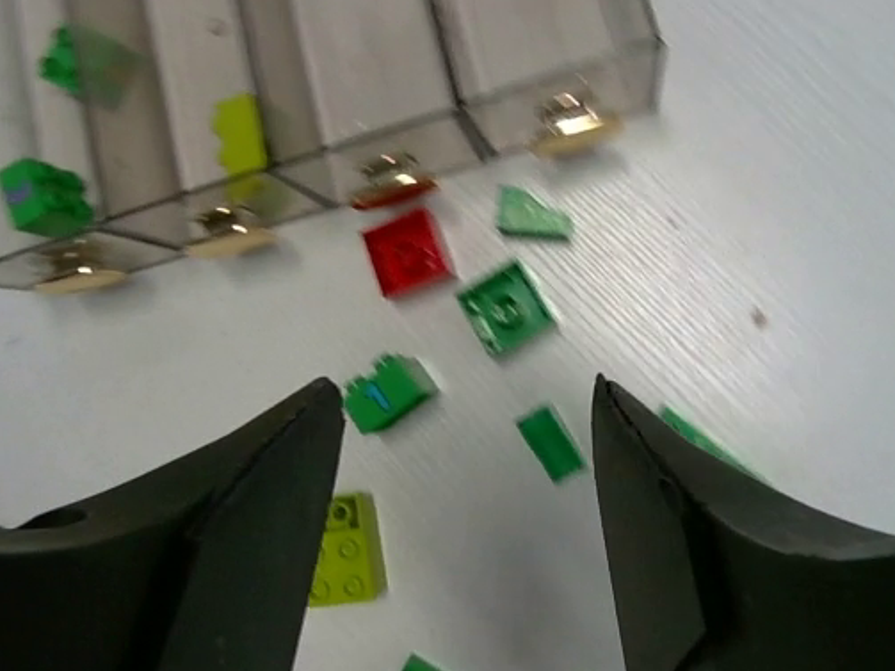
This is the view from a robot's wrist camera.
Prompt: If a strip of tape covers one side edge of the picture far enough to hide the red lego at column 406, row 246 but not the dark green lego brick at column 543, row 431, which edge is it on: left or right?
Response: left

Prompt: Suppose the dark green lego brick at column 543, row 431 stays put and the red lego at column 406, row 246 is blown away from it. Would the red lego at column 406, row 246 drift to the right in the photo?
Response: no

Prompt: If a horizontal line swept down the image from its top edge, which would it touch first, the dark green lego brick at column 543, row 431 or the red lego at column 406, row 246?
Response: the red lego

